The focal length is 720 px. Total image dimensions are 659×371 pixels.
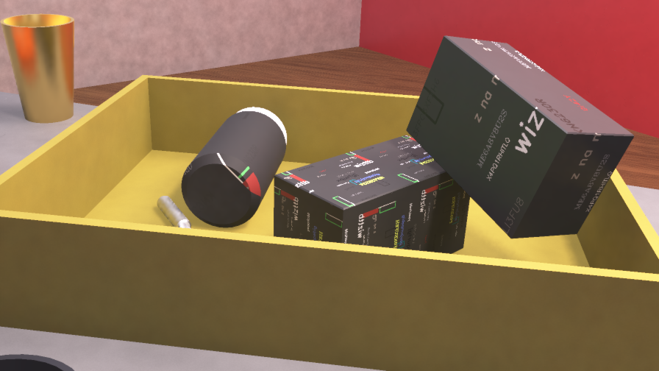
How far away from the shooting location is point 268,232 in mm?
552

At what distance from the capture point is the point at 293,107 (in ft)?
2.173

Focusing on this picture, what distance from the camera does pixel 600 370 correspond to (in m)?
0.391

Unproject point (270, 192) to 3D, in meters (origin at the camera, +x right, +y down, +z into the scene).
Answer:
(-0.051, 0.006, 0.619)

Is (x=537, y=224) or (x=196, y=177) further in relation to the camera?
(x=196, y=177)

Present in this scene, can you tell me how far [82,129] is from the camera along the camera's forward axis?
0.543m

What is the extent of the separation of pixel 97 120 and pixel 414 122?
0.825ft

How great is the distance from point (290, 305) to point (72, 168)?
0.230 meters

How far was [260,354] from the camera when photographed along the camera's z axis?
16.38 inches

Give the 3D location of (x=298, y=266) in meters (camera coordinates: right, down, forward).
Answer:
(-0.017, 0.044, 0.389)

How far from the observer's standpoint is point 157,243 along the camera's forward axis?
1.295ft

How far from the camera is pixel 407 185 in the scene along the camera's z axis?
466 mm

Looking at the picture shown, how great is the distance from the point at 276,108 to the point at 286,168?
5.7 centimetres

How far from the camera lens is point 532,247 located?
54.7 cm

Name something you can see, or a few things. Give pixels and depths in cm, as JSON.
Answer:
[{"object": "box", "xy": [373, 200], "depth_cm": 44.6}, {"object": "cup", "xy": [43, 64], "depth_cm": 73.3}, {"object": "jar", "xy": [235, 168], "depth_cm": 52.8}]

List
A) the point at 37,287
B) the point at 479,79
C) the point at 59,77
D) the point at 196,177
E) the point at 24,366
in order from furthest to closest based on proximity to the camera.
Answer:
the point at 59,77 → the point at 196,177 → the point at 479,79 → the point at 37,287 → the point at 24,366

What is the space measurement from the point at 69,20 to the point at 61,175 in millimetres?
310

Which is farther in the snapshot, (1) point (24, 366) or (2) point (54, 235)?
(2) point (54, 235)
